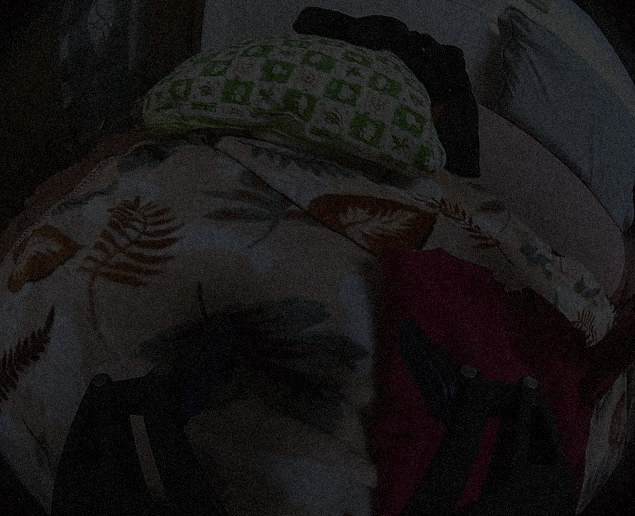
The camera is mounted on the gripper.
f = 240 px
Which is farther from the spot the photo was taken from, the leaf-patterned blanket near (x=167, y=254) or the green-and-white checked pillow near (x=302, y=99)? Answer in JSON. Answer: {"value": "green-and-white checked pillow"}
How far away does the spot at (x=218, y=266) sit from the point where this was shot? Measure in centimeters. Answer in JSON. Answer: {"value_cm": 21.0}
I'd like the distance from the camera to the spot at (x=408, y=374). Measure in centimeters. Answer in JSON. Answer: {"value_cm": 14.8}
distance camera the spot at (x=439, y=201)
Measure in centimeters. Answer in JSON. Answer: {"value_cm": 37.5}
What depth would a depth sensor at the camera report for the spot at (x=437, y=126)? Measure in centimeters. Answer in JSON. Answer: {"value_cm": 37.2}
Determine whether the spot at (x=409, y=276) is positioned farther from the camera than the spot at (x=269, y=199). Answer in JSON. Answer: {"value": false}
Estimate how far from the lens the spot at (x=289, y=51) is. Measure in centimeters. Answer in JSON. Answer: {"value_cm": 25.3}
